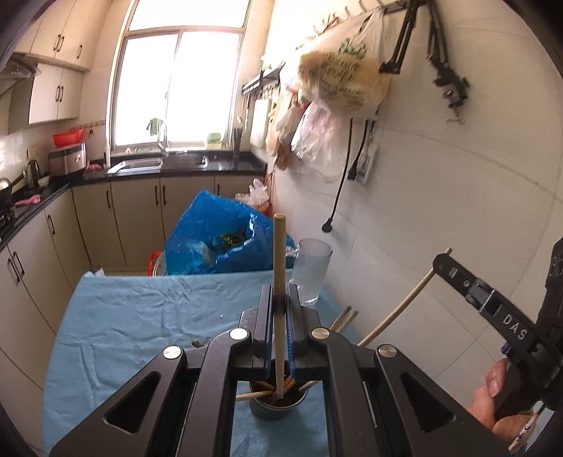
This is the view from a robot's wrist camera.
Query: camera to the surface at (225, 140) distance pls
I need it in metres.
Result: 1.77 meters
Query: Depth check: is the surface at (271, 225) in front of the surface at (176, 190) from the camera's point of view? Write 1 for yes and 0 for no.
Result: 1
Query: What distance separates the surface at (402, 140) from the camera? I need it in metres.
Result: 0.42 meters
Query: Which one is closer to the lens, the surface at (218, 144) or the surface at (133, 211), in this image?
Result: The surface at (133, 211)
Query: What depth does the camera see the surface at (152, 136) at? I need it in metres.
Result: 1.32 meters
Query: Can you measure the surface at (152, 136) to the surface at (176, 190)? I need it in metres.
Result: 0.56 meters
